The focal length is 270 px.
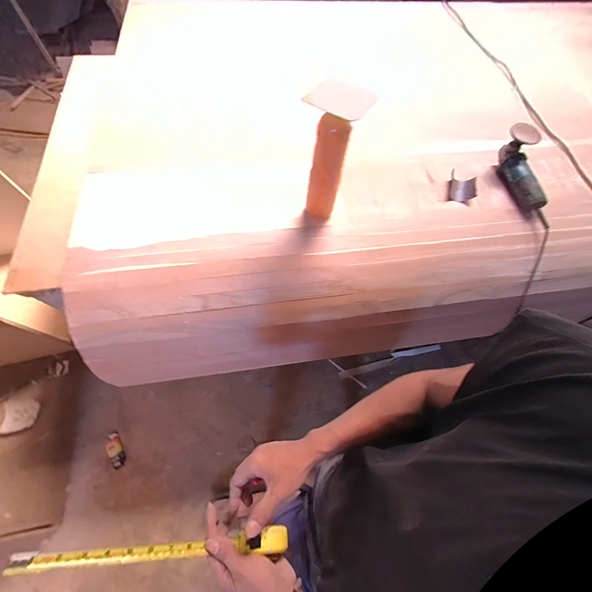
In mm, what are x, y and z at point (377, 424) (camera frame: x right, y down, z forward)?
(134, 212, 439)

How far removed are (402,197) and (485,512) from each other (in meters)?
0.823

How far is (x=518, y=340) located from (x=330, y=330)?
1.989 ft

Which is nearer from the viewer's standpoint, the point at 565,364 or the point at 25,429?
the point at 565,364

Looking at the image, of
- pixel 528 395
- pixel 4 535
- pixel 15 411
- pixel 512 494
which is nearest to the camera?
pixel 512 494

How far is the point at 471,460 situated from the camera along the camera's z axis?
9.02 inches

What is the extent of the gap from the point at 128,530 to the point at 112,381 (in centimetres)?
86.2

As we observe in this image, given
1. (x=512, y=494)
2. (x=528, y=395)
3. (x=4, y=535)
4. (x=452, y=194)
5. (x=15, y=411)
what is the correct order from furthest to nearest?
1. (x=15, y=411)
2. (x=4, y=535)
3. (x=452, y=194)
4. (x=528, y=395)
5. (x=512, y=494)

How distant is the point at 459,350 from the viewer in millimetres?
1390

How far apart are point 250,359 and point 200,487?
2.885 feet

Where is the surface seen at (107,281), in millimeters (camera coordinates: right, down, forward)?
(-493, -38, 694)

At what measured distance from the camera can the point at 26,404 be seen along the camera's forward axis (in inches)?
53.71

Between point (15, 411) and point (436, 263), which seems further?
point (15, 411)

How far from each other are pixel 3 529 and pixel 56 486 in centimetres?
22.8

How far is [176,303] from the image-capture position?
71.0 centimetres

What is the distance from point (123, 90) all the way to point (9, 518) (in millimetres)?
2043

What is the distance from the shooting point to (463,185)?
2.810 ft

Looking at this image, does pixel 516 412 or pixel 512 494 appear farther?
pixel 516 412

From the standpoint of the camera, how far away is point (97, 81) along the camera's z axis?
4.054ft

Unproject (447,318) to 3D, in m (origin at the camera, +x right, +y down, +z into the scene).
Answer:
(0.491, 0.074, 0.862)

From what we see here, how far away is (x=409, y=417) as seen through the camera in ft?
1.401

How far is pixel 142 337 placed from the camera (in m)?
0.731

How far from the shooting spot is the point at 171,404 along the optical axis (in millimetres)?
1408
